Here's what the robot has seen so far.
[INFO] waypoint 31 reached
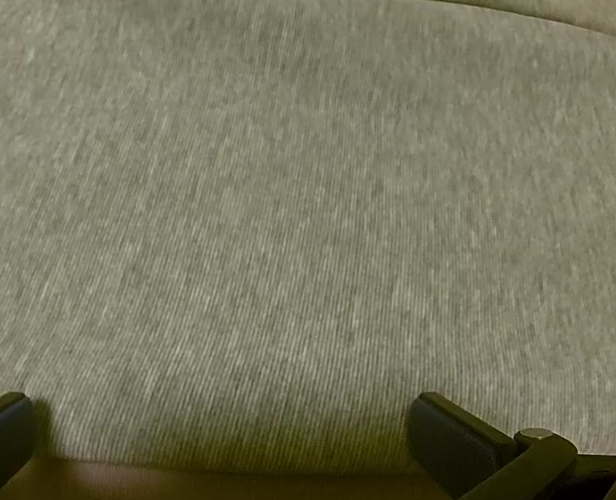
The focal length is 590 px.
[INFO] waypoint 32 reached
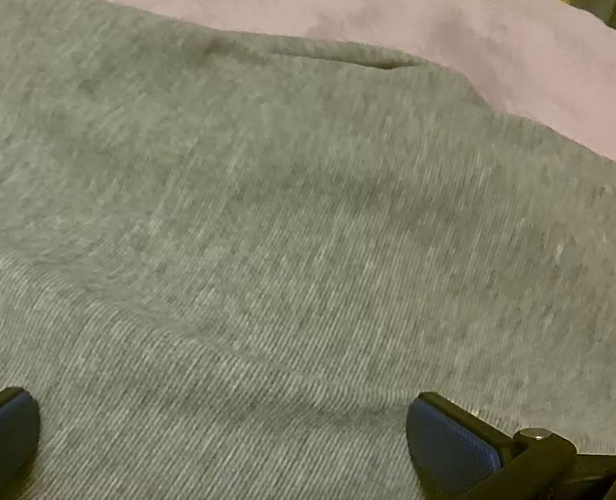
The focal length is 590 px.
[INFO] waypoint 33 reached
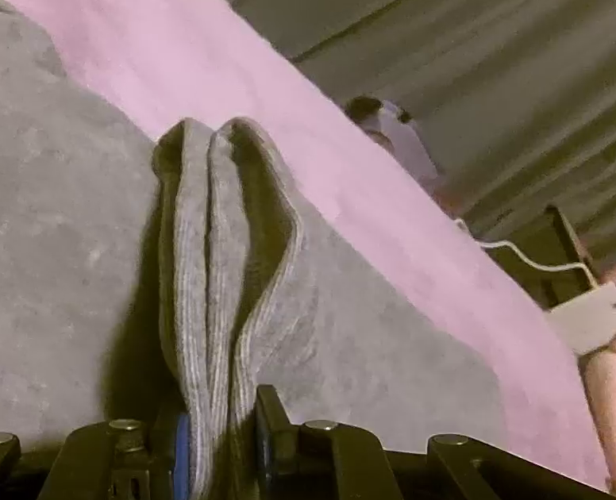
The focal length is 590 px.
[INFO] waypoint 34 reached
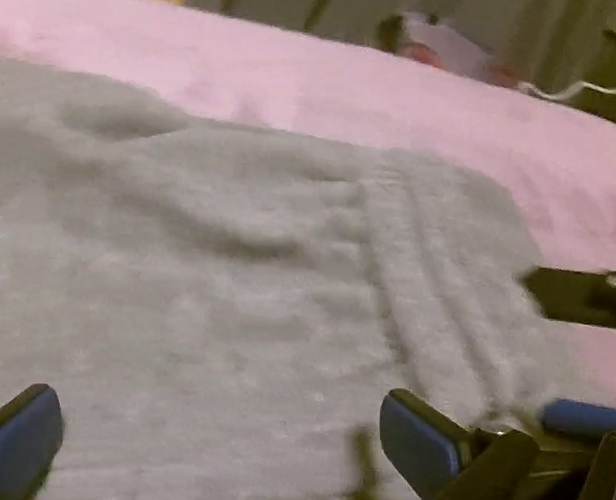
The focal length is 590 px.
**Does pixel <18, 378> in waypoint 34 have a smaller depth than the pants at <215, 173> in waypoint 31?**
Yes

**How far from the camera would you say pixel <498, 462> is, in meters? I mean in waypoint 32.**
~0.102 m

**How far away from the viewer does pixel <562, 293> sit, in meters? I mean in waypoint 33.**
~1.335 m

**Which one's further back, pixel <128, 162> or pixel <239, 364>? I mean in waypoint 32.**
Pixel <128, 162>

